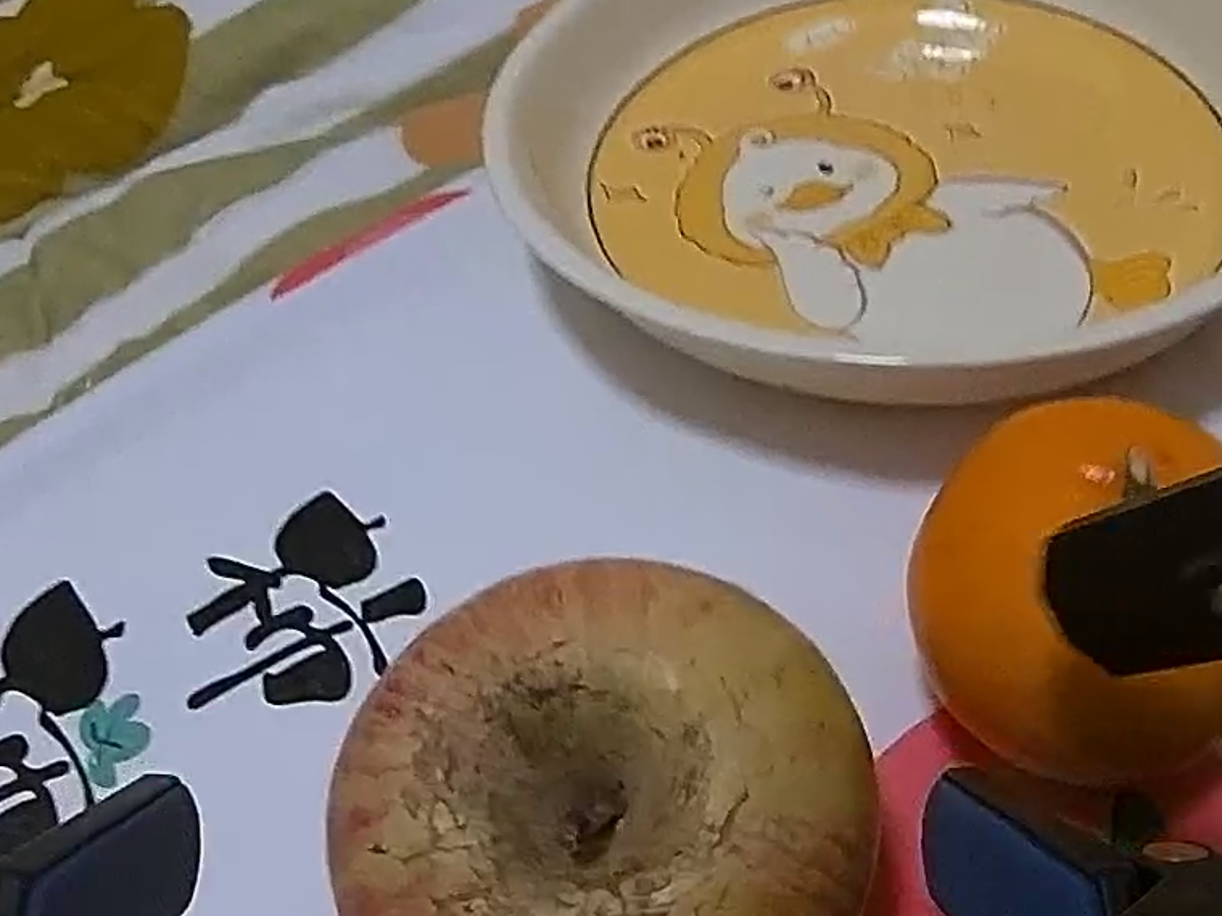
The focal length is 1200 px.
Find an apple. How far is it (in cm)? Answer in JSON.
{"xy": [599, 802], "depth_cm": 13.7}
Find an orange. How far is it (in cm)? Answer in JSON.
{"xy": [994, 649], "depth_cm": 16.1}
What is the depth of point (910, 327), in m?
0.240
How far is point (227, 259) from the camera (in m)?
0.630
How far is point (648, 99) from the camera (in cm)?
31.0
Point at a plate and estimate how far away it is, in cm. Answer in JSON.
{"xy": [904, 148], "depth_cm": 27.8}
